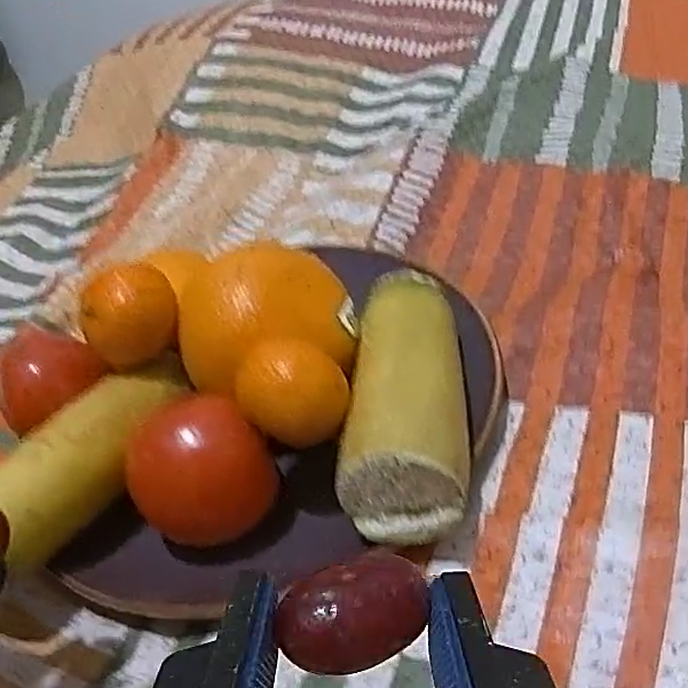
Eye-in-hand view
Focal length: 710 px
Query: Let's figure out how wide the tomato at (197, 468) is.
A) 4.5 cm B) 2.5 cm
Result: A) 4.5 cm
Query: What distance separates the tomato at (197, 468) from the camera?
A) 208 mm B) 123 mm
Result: A) 208 mm
